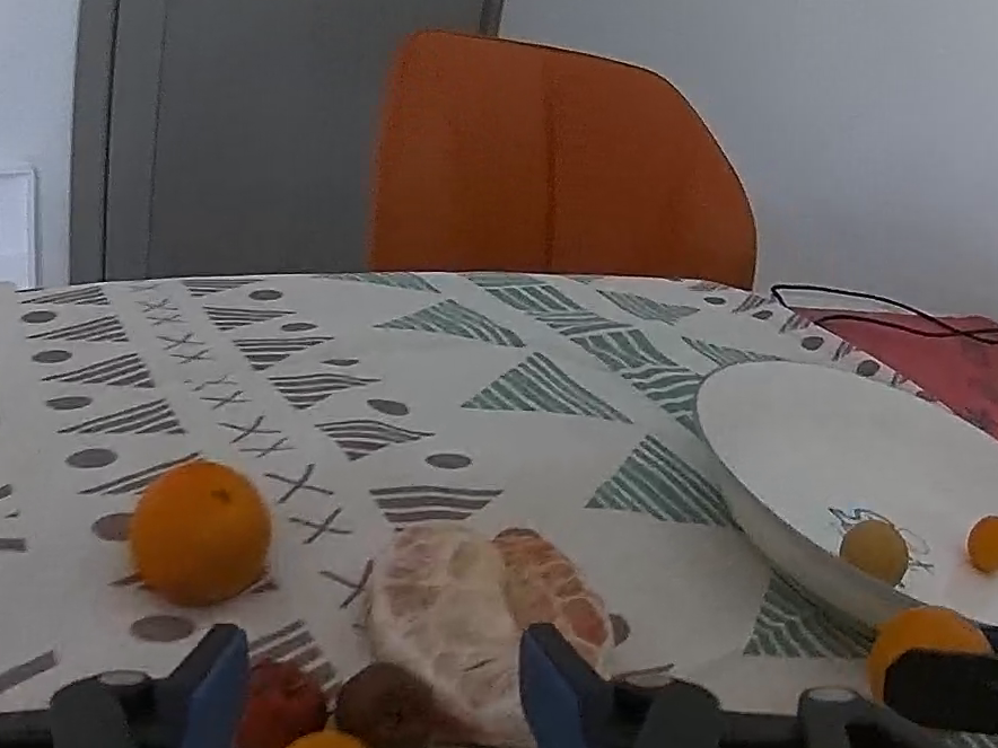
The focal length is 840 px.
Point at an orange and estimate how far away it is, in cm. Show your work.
Location: (199, 537)
Edge pixels: (134, 566), (263, 502)
Apparent size = sqrt((263 - 134)^2 + (566 - 502)^2) = 144 px
Physical size: about 4.1 cm
Distance from the camera = focal length * physical size / apparent size = 840 * 4.1 / 144 = 23.9 cm
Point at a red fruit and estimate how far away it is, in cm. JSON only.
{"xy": [286, 705], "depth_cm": 18.7}
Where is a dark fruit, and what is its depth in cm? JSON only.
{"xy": [386, 705], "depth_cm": 19.0}
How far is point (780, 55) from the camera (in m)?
1.039
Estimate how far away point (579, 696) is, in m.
0.108
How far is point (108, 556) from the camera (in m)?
0.244
